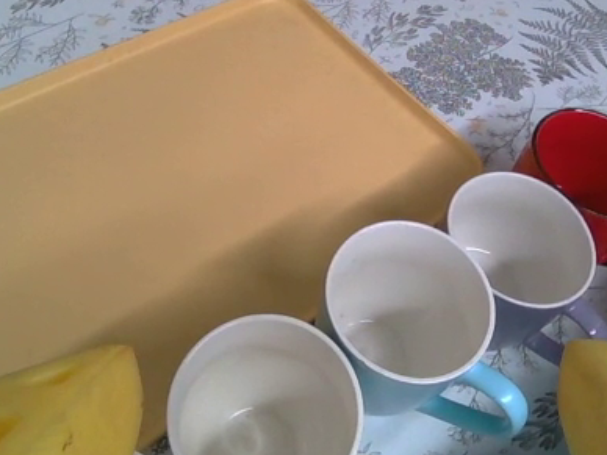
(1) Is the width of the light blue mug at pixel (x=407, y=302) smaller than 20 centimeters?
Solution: Yep.
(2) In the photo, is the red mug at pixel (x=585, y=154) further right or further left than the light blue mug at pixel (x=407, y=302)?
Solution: Right.
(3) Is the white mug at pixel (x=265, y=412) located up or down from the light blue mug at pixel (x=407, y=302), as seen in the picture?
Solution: Down.
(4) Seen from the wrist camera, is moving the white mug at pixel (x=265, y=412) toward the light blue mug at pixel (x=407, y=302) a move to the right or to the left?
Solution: Right.
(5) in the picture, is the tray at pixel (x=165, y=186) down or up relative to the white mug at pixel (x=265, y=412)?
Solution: Up.
